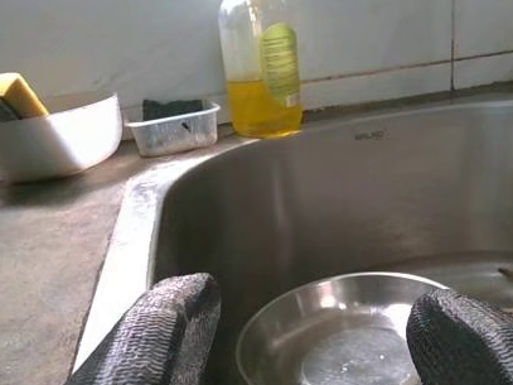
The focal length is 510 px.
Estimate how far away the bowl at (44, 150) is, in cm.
42.0
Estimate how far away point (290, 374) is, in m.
0.419
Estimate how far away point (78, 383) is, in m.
0.065
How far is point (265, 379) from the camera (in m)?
0.408
